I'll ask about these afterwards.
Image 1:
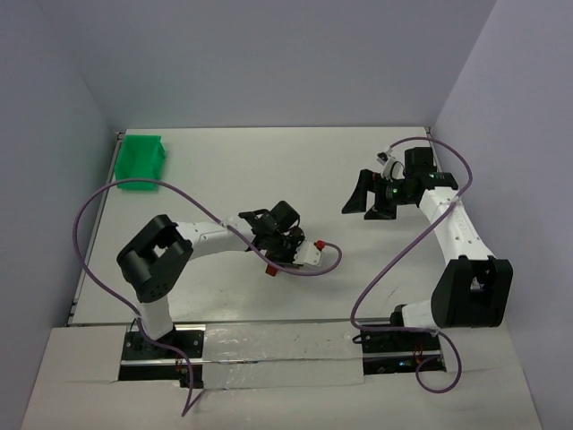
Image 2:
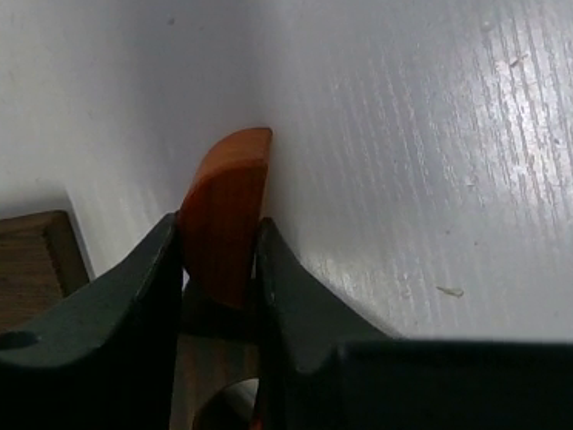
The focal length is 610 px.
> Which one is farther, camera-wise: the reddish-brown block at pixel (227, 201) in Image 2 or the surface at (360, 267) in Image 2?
surface at (360, 267) in Image 2
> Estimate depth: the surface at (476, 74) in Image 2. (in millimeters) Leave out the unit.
142
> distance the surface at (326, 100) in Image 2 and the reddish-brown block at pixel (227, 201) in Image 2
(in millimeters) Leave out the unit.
37
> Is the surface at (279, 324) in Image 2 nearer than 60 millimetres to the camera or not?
No.
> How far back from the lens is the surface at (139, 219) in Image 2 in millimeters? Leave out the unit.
164
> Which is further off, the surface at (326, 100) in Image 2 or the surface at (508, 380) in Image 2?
surface at (326, 100) in Image 2
